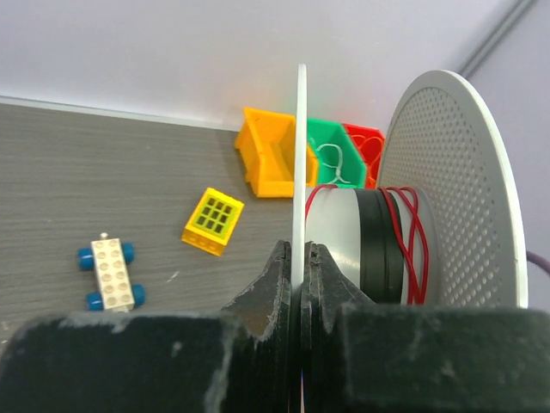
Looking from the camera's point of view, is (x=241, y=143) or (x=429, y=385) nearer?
(x=429, y=385)

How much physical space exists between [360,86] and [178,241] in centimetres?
54.0

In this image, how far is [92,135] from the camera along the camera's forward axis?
25.21 inches

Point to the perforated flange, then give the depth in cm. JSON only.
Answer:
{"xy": [453, 189], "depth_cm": 14.0}

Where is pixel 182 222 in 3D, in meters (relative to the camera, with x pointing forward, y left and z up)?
(0.598, 0.143, -0.025)

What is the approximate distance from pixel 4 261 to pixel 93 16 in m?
0.37

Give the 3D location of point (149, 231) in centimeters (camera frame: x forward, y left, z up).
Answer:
(56.7, 18.4, -3.6)

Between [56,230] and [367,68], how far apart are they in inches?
25.94

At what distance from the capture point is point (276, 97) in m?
0.79

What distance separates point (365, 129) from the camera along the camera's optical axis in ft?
2.84

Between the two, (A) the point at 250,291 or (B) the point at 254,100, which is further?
(B) the point at 254,100

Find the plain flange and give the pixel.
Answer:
(299, 155)

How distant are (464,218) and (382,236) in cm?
3.9

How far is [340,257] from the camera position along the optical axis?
15.9 centimetres

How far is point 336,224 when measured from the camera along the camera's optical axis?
165mm

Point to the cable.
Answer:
(396, 229)

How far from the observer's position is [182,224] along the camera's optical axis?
0.60m

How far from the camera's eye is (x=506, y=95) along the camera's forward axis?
2.625 feet

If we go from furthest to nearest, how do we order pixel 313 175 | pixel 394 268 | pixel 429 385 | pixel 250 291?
pixel 313 175
pixel 394 268
pixel 250 291
pixel 429 385

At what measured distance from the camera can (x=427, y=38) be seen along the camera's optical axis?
78.3 centimetres
